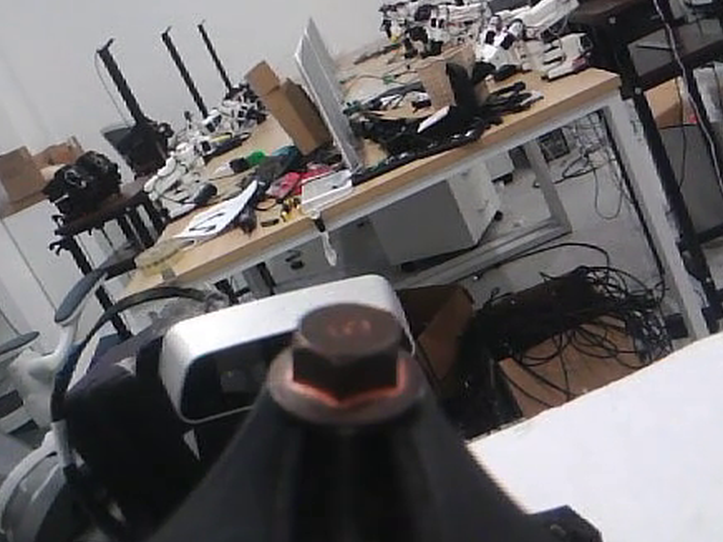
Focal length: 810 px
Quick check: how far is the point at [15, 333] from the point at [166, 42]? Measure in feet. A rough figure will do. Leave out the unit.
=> 5
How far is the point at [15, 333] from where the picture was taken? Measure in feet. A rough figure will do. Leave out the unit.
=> 8
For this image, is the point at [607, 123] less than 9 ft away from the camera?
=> Yep
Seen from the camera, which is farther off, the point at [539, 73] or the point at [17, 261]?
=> point at [17, 261]
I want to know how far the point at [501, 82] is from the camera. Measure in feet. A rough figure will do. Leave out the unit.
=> 7
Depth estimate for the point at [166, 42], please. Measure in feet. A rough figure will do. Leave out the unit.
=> 11
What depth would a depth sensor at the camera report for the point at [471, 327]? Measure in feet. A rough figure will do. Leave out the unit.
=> 7
